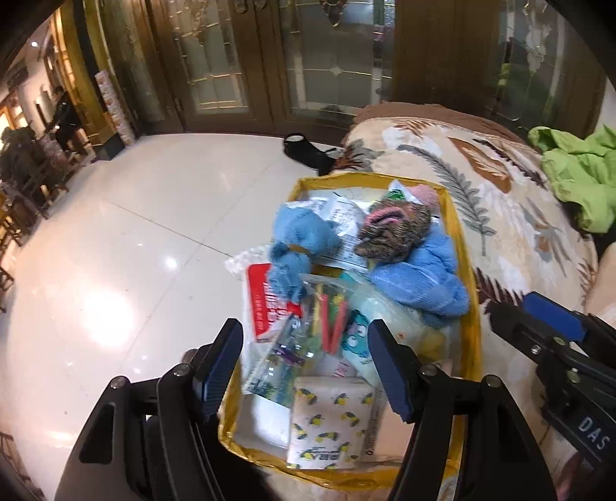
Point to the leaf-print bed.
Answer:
[512, 216]

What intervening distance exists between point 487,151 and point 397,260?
1.407ft

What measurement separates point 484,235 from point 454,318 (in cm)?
16.6

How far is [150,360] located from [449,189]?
2.863 feet

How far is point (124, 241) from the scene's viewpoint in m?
0.888

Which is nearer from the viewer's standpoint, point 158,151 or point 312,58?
point 312,58

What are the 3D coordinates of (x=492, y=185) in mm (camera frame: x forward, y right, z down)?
(296, 316, -127)

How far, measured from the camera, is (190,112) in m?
1.321

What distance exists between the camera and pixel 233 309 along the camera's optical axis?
67.7cm

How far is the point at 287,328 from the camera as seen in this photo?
171mm

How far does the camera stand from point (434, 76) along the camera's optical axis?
0.619m

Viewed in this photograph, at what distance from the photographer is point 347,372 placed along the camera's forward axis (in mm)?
163

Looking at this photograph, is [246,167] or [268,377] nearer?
[268,377]

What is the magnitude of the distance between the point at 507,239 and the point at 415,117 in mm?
344

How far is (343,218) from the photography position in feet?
0.672

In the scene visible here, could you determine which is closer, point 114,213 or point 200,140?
point 114,213

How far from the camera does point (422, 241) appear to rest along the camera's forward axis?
7.55 inches

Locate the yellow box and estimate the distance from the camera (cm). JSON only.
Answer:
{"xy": [468, 270], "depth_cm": 17.8}

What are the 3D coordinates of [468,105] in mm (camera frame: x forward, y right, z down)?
(644, 670, -638)
